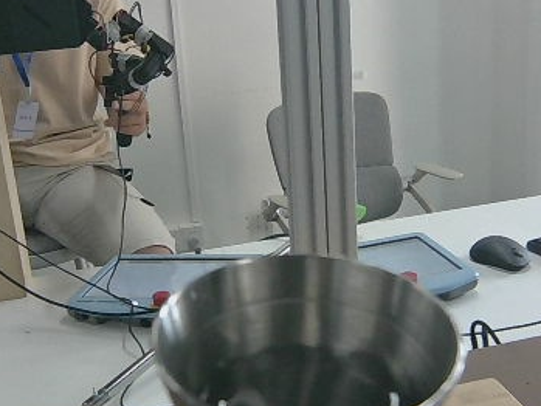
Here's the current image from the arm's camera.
> What's the camera's distance to the spot at pixel column 45, row 130, in centimeters? A rough figure will do. Digits only.
164
> What's the distance to the spot at pixel column 196, row 191 from the camera position, in centimeters? A rough figure will do. Digits only.
272
> Where along the depth axis is the spot at pixel column 120, row 68, counting from the camera, in centimeters? A rough figure will do. Digits only.
130
> The spot at pixel column 106, row 375 further away than the spot at pixel column 292, row 101?
Yes
> For this image, is the spot at pixel column 99, row 220 less than 400 cm away from the camera?
Yes
> Is the spot at pixel column 202, row 199 more distant from the camera than 340 cm?
No
> Q: distance between the spot at pixel column 120, row 68 and the spot at pixel column 45, row 130, in centimeters? A rough figure will do. Digits only.
42
